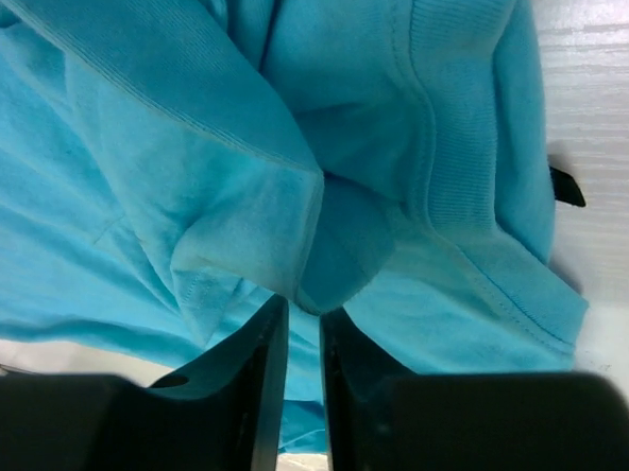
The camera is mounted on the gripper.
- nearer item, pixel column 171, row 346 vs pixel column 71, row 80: Pixel column 71, row 80.
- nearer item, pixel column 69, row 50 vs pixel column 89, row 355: Pixel column 69, row 50.
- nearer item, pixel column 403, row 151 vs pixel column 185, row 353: Pixel column 403, row 151.
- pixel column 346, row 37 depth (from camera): 86 mm.
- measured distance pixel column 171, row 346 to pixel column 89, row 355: 167 mm.
